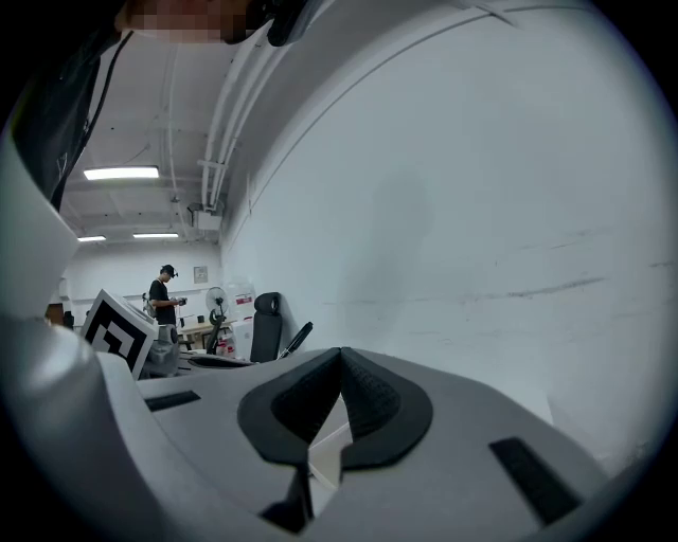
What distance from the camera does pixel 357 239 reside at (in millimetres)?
631

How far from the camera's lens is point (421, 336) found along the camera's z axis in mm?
463

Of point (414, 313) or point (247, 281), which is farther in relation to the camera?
point (247, 281)

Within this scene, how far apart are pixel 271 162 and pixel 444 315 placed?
5.578 ft

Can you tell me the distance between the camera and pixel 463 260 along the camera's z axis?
1.215 feet

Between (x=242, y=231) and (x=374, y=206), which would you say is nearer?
(x=374, y=206)

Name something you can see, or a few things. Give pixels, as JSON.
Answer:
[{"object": "person", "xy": [163, 291]}]

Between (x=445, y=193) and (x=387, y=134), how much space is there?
0.333 m

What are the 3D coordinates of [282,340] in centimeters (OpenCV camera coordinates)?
(-49.2, 60.1, 122.9)

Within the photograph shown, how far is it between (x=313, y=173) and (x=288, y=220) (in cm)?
35.8

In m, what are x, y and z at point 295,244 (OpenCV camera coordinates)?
(-0.290, -0.157, 0.979)

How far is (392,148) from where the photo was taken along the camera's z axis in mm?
484

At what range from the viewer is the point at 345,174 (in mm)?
651

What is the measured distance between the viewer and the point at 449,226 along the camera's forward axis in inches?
15.36

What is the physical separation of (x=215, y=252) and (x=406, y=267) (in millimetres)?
5705

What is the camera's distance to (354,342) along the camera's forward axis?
26.41 inches

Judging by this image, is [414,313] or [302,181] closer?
[414,313]

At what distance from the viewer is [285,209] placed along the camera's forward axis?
1061 millimetres
